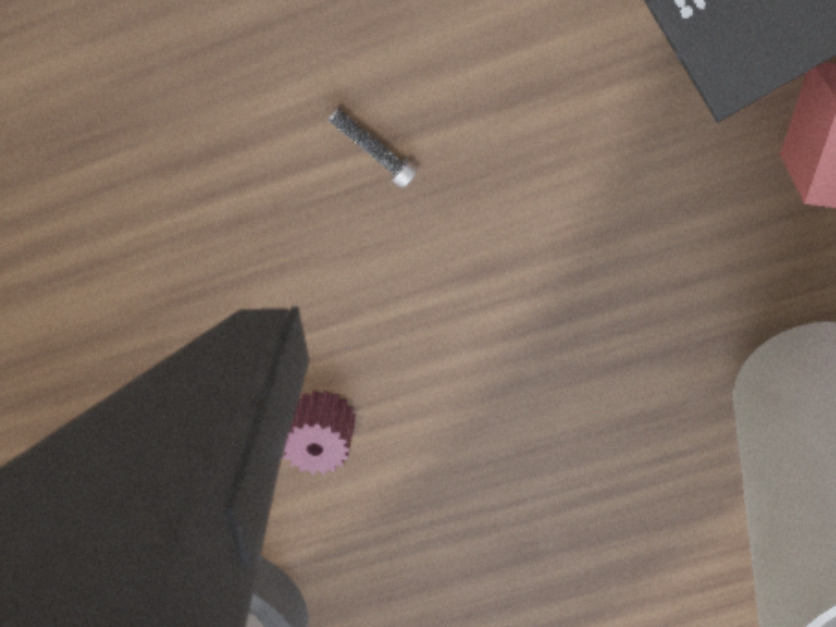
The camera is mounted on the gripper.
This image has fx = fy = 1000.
<question>Moving forward 20 centimetres along where it's aimed, does the hand stay short of the bolt seen at x=375, y=148? (Y/N)</question>
<answer>N.</answer>
<question>Is the gear on the gripper's right or left side?</question>
<answer>Left.</answer>
<question>Which way should the end effector shift to line up with the bolt seen at x=375, y=148, left or right?</question>
<answer>Left.</answer>
<question>Relative to my fingertips, how far to the side is the surface at x=432, y=13? Say it as you would aloud.</question>
<answer>Four centimetres to the left.</answer>
<question>Depth estimate for the gear, please. Say it as you would aloud.</question>
<answer>Thirty-two centimetres.</answer>
<question>How far is the surface at x=432, y=13 in front of your fingers, counting only the gripper's forward direction? Say it as you would aloud.</question>
<answer>Eighteen centimetres.</answer>
